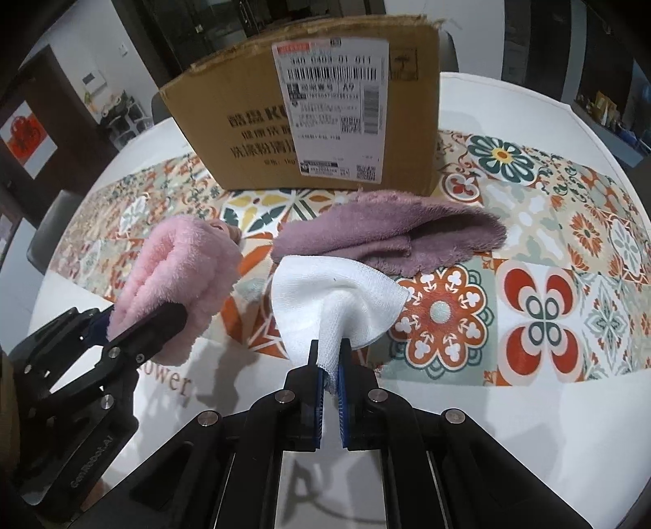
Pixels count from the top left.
**Question:** Between the point at (220,221) and the point at (301,400), what's closest to the camera?
**Answer:** The point at (301,400)

**Question:** Which one is less deep in the scene, the point at (420,297) or the point at (373,172)?
**Answer:** The point at (420,297)

**Question:** Now determine: the point at (453,150) or the point at (311,90), which is farther from the camera?
**Answer:** The point at (453,150)

**Question:** Measure the straight-line distance from the point at (271,222) to the point at (453,150). Round it.
**Answer:** 21 centimeters

**Question:** How far apart are the point at (311,90) and the point at (420,297) in real space, point to point? Round it.
**Answer:** 16 centimeters

**Question:** Checking: how far is the point at (301,400) from the point at (373,172)? Round it.
**Answer:** 18 centimeters

